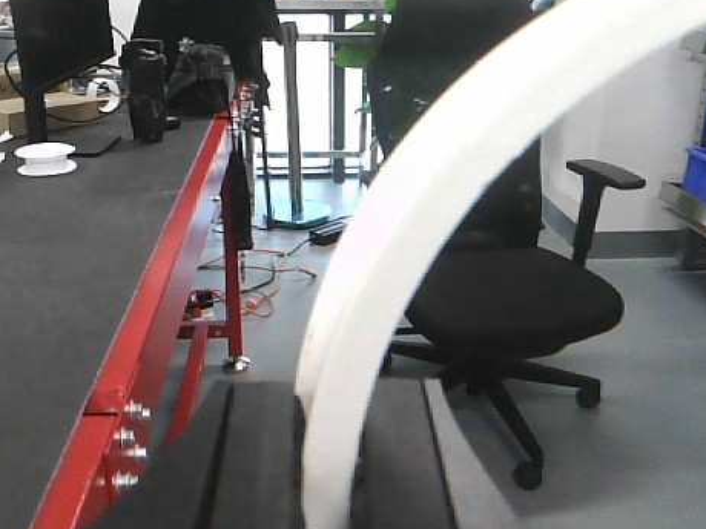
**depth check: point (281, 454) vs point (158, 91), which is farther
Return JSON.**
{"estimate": "point (158, 91)"}

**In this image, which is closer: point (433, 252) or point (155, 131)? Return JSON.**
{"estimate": "point (433, 252)"}

